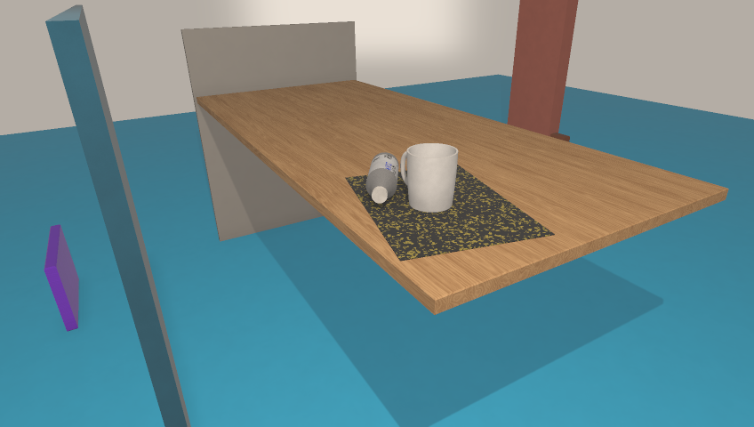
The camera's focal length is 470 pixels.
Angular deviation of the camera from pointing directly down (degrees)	65
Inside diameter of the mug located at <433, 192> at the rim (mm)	89
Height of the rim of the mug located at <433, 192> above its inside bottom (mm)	106
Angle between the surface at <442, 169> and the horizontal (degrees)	89
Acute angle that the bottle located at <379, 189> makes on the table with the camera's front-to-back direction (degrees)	5
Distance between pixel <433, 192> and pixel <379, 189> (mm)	102
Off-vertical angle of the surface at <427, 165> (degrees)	1
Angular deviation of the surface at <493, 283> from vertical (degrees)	1
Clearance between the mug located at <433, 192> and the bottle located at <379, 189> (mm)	9
